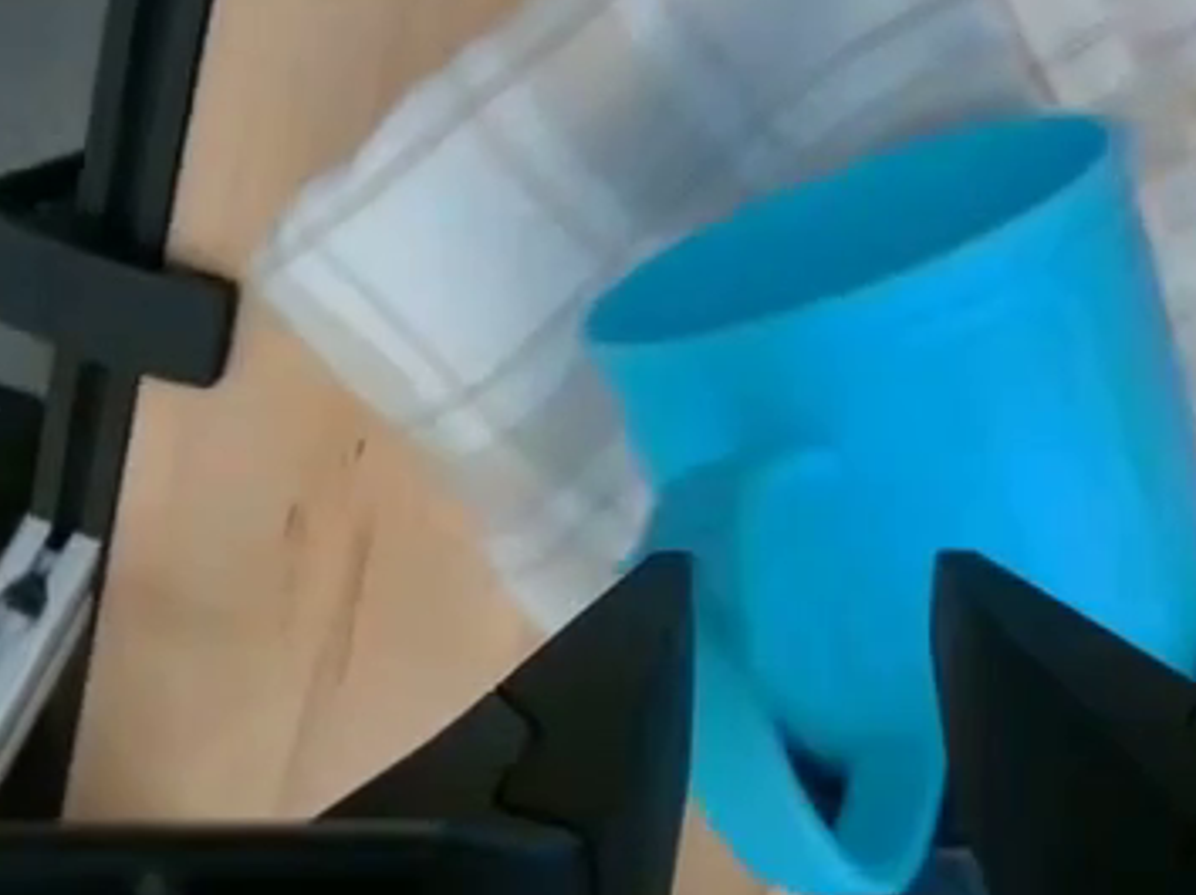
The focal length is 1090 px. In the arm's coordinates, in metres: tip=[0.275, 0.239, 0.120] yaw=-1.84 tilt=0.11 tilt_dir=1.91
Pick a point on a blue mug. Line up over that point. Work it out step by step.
Blue mug: at (886, 352)
Where the gripper would land: (829, 471)
Error right in the image ~ 0.006 m
Error up in the image ~ 0.015 m
Image right, in the arm's axes = (cos(yaw), sin(yaw)) = (cos(-1.84), sin(-1.84)) = (-0.266, -0.964)
Image up, in the arm's axes = (-sin(yaw), cos(yaw)) = (0.964, -0.266)
Move = error right * image right + error up * image up = 0.006 * (-0.266, -0.964) + 0.015 * (0.964, -0.266) = (0.013, -0.010) m
Target = tip + move = (0.275, 0.239) + (0.013, -0.010) = (0.288, 0.229) m
Length of the move = sqrt(0.013**2 + (-0.010)**2) = 0.016 m
Lined up before the move (within 0.02 m)? 0.016 < 0.02, so yes
